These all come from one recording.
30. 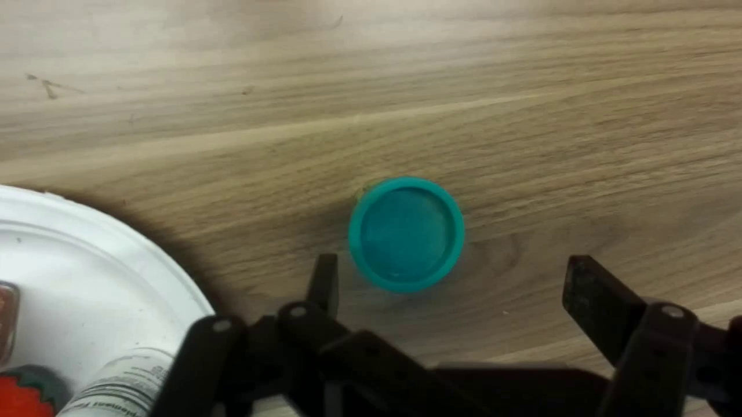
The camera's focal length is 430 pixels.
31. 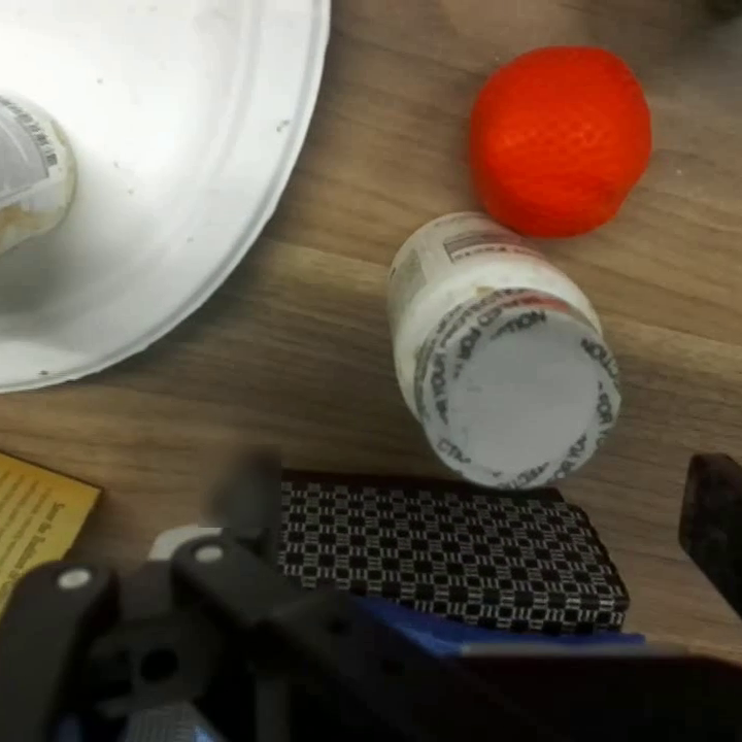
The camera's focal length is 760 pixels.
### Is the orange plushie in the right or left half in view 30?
left

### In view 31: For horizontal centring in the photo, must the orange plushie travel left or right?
left

